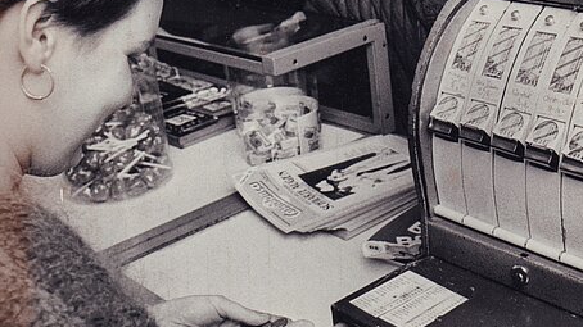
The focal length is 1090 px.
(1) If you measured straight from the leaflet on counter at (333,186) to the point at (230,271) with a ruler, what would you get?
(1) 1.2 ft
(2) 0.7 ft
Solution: 2
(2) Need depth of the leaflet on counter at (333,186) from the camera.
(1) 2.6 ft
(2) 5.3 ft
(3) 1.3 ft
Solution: 2
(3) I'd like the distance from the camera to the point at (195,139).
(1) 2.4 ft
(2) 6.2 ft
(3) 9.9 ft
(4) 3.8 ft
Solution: 2
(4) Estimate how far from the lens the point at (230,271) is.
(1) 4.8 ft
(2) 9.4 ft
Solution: 1
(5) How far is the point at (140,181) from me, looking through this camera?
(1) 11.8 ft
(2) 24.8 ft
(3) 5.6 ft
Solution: 3
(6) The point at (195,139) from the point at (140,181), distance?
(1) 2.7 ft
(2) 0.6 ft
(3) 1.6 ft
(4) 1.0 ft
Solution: 2
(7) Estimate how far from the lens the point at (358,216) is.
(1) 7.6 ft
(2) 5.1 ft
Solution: 2
